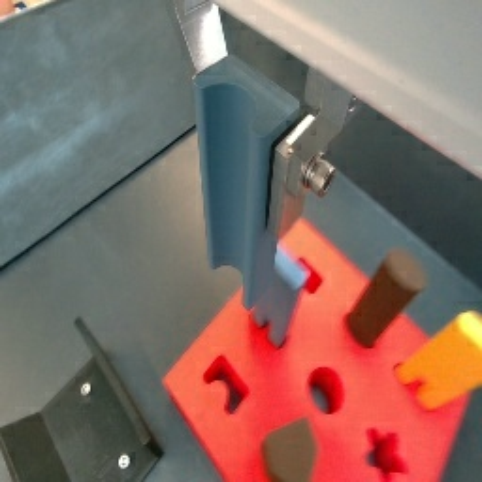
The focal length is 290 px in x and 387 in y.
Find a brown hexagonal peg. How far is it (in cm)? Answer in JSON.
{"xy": [290, 450], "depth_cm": 22.8}
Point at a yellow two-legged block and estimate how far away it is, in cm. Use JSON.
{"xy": [447, 368], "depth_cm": 25.4}
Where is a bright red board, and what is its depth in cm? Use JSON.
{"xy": [273, 385], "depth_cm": 29.8}
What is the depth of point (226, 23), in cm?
55.8
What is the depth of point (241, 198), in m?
0.151
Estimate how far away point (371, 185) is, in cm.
47.5
